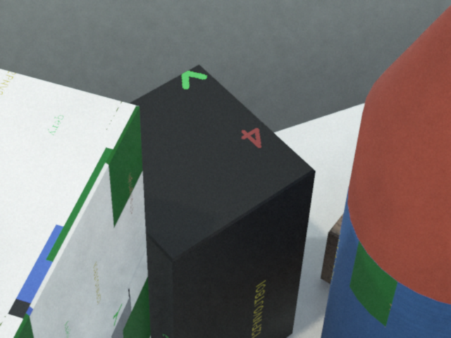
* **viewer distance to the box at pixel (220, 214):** 38.8 cm.
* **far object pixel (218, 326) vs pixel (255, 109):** Pixel (255, 109).
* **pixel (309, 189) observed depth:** 41.0 cm.
